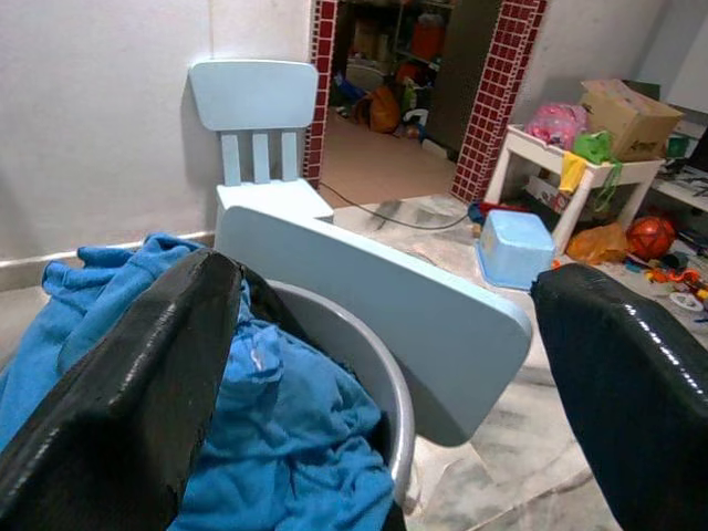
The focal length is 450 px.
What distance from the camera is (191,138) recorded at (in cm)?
134.3

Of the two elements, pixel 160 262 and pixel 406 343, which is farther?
pixel 406 343

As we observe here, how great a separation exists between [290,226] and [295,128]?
39.28 inches

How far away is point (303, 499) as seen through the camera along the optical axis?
27.6 cm

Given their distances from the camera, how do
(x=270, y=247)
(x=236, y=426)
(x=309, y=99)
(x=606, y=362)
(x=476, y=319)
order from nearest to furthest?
(x=606, y=362) < (x=236, y=426) < (x=476, y=319) < (x=270, y=247) < (x=309, y=99)

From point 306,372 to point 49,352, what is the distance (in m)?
0.18

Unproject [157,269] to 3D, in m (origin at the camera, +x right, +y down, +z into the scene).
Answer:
(-0.140, 0.006, 0.325)

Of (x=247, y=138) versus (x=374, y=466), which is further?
(x=247, y=138)

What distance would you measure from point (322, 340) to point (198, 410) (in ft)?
1.31

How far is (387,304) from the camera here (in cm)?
47.4

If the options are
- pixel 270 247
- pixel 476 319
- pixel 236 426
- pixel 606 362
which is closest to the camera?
pixel 606 362

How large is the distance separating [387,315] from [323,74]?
116.1 cm

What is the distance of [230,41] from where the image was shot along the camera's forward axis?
1265mm

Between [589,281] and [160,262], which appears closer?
[589,281]

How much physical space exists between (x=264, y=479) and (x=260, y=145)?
4.069ft

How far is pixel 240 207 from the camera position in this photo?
538 mm

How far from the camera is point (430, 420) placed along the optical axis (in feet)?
1.62

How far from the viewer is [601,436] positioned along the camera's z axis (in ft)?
0.26

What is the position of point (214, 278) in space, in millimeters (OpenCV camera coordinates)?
(-26, 3, 84)

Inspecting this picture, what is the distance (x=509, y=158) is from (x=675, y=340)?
2120 millimetres

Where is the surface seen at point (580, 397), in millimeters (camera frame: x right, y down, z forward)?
(43, 26, 85)

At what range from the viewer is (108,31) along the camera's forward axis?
111.8cm

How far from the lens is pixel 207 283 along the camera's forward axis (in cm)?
8.1
